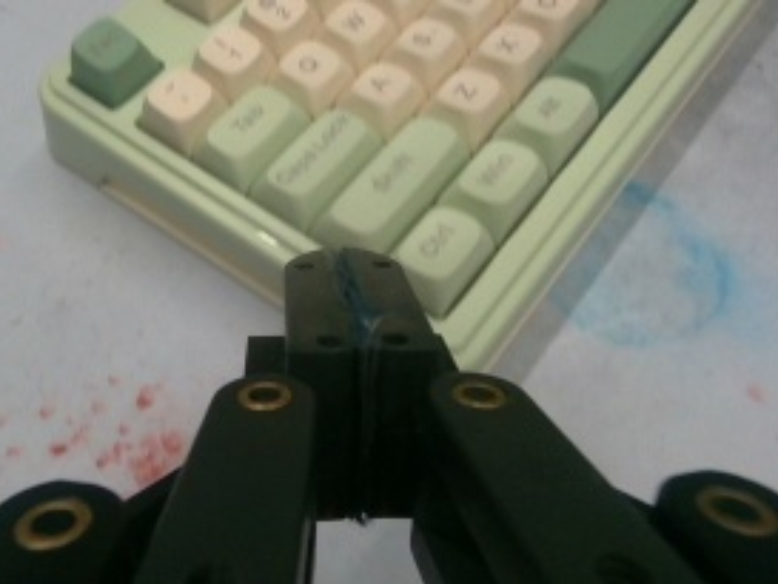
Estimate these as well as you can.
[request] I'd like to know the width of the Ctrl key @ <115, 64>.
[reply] 0.8 inches.
